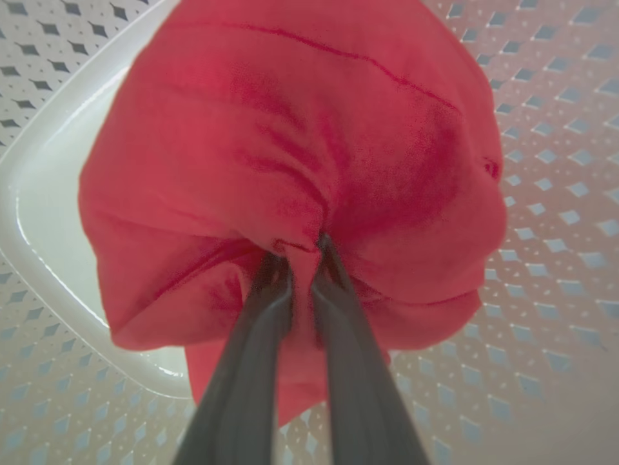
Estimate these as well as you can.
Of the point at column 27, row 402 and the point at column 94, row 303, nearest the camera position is the point at column 27, row 402.
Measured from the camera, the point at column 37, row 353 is 15.6 cm away.
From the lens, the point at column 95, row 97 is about 17.3 cm away.
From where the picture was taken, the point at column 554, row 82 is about 13.4 cm away.
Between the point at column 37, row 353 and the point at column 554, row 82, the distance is 27.6 cm.
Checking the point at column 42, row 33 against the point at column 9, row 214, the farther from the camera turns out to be the point at column 9, row 214.
